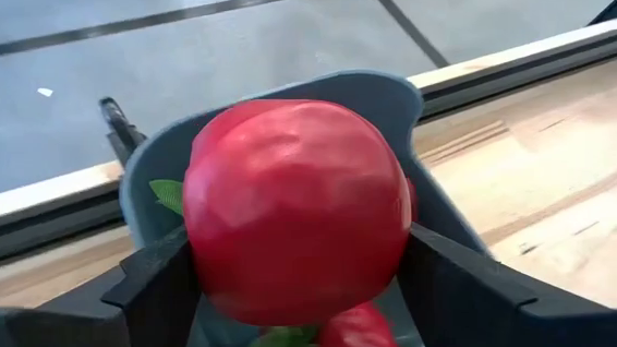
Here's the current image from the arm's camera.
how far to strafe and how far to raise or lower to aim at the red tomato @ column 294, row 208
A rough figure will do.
left: 5 mm and up: 22 mm

